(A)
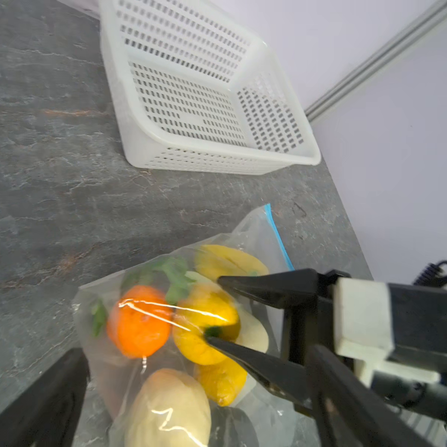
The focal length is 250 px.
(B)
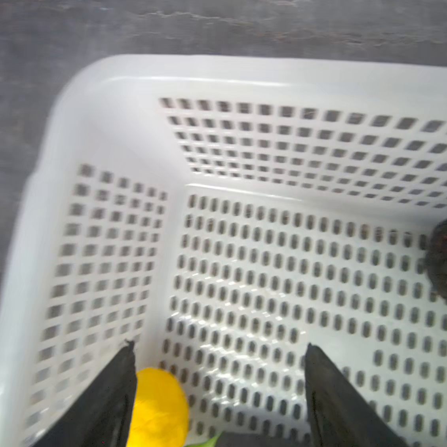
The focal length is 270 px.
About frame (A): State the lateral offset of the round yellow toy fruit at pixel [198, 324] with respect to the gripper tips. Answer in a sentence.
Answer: The off-center distance of the round yellow toy fruit at pixel [198, 324] from the gripper centerline is 0.8 cm to the right.
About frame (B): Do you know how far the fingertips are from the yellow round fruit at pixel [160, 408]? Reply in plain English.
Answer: Straight-line range from the fingertips to the yellow round fruit at pixel [160, 408]: 10.6 cm.
